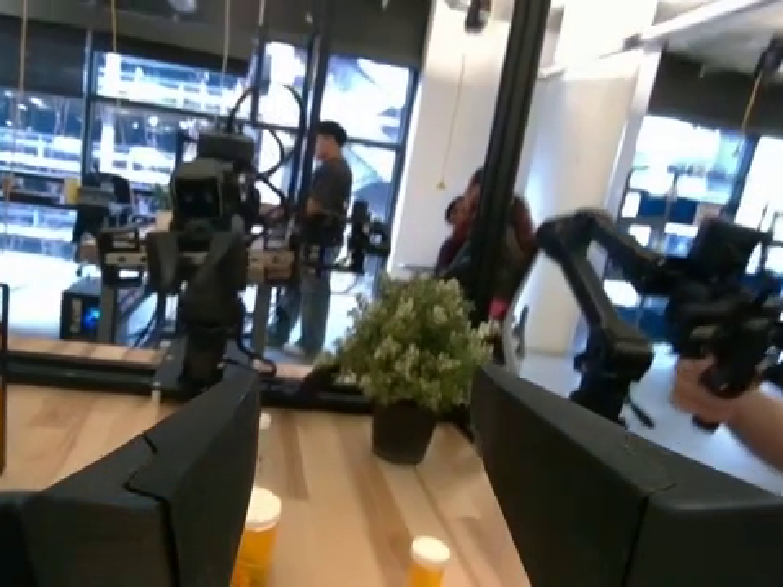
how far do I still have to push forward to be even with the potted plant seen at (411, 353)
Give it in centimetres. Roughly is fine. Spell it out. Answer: thirty-nine centimetres
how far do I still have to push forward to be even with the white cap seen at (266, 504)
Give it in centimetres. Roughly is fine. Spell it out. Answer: twenty-two centimetres
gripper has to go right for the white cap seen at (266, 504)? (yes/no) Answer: no
